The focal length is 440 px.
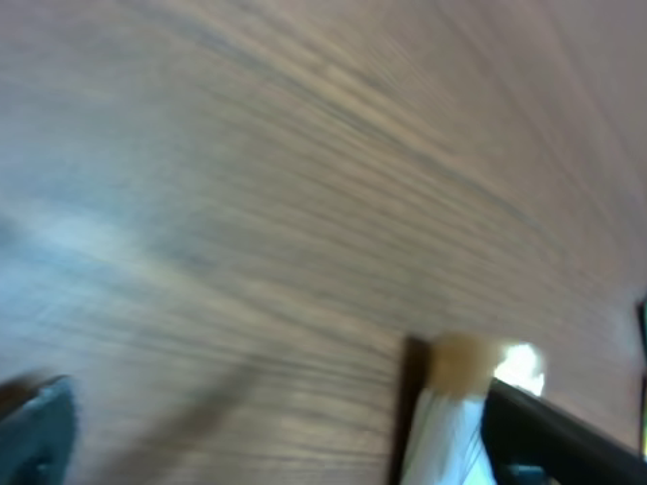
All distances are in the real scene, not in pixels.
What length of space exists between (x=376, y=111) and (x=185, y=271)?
137mm

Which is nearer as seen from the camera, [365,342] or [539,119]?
[365,342]

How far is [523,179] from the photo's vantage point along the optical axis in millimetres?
360

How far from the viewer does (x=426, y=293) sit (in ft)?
0.76

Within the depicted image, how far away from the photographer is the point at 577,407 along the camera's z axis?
0.37 m

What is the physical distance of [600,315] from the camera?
1.503ft

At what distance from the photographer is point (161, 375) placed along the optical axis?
0.402 feet

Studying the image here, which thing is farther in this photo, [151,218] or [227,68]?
[227,68]

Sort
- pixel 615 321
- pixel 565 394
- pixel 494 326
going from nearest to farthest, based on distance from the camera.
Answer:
pixel 494 326, pixel 565 394, pixel 615 321

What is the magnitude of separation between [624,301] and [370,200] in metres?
0.47

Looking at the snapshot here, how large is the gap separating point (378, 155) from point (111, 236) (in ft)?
0.46

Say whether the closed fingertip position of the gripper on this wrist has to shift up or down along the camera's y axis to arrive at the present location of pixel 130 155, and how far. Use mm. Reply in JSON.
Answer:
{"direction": "up", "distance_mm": 60}

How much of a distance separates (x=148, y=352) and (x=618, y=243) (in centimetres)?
59.3

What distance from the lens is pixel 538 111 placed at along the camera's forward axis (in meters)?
0.41

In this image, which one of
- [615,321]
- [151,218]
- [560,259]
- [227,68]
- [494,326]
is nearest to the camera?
[151,218]

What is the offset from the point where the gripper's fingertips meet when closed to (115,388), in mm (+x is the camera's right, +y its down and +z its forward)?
(-46, 5, 18)

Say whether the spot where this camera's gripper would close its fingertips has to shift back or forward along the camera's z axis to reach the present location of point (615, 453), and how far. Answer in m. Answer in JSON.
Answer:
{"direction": "back", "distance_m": 0.028}

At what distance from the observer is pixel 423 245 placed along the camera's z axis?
0.778 ft

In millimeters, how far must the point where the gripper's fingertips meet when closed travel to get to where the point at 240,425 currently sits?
54

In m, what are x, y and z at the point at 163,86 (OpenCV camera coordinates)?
(-0.052, -0.050, 0.136)

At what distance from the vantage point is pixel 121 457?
0.11m

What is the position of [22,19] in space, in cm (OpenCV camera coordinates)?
(-8.0, -5.9, 10.7)

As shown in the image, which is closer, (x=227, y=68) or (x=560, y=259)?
(x=227, y=68)

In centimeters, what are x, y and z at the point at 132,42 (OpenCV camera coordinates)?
(-6.0, -6.3, 13.0)

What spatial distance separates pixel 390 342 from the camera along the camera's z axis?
0.20 m

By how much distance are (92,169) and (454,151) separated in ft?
0.73

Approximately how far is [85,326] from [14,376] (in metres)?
0.02
